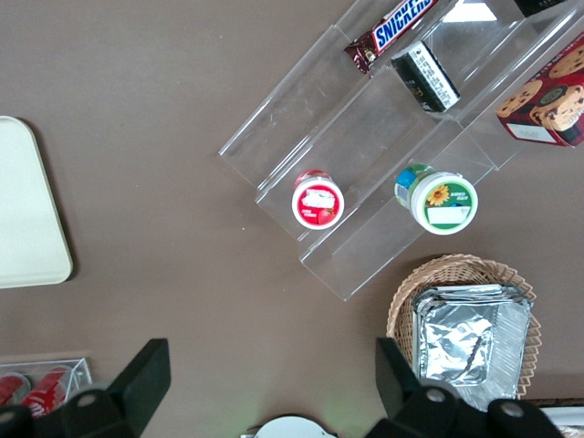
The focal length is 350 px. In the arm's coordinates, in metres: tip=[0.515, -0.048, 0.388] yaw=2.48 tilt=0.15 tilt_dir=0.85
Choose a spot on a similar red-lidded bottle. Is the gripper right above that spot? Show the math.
Similar red-lidded bottle: at (318, 200)
Where the gripper would land: (292, 183)
Error right in the image ≈ 0.030 m
Error up in the image ≈ 0.012 m (as if seen from straight overhead; perspective puts the point's pixel below the landing spot)
Image right, in the arm's axes = (cos(yaw), sin(yaw)) = (cos(2.48), sin(2.48)) = (-0.789, 0.614)
Image up, in the arm's axes = (-sin(yaw), cos(yaw)) = (-0.614, -0.789)
Move = error right · image right + error up · image up = 0.030 · (-0.789, 0.614) + 0.012 · (-0.614, -0.789) = (-0.031, 0.009) m
New position = tip + move = (0.515, -0.048) + (-0.031, 0.009) = (0.484, -0.039) m
Length of the move = √((-0.031)² + 0.009²) = 0.032 m
Lined up (within 0.02 m)? 0.032 ≥ 0.02, so no
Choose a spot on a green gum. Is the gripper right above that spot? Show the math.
Green gum: at (439, 200)
Where the gripper would land: (292, 183)
Error right in the image ≈ 0.133 m
Error up in the image ≈ 0.023 m (as if seen from straight overhead; perspective puts the point's pixel below the landing spot)
Image right, in the arm's axes = (cos(yaw), sin(yaw)) = (cos(2.48), sin(2.48)) = (-0.789, 0.614)
Image up, in the arm's axes = (-sin(yaw), cos(yaw)) = (-0.614, -0.789)
Move = error right · image right + error up · image up = 0.133 · (-0.789, 0.614) + 0.023 · (-0.614, -0.789) = (-0.119, 0.064) m
New position = tip + move = (0.515, -0.048) + (-0.119, 0.064) = (0.396, 0.016) m
Length of the move = √((-0.119)² + 0.064²) = 0.135 m
Lined up (within 0.02 m)? 0.135 ≥ 0.02, so no
